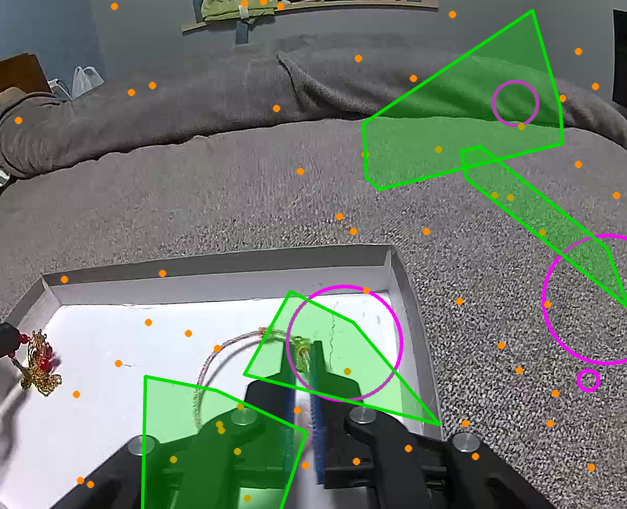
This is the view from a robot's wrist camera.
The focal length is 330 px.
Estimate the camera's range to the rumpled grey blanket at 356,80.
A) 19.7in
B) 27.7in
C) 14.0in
A)
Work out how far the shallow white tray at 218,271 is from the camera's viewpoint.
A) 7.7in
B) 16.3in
A)
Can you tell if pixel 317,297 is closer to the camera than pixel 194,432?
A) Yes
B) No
B)
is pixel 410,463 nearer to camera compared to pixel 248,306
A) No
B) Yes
B)
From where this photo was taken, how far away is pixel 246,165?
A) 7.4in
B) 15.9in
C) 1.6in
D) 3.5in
B)
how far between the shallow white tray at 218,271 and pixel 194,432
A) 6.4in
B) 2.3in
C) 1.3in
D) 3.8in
D)
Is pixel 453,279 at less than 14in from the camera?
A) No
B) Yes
B)
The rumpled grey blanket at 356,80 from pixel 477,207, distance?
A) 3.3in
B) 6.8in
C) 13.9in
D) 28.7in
C)
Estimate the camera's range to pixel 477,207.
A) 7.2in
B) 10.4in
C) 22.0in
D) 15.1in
B)
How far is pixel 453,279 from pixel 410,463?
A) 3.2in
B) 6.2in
B)
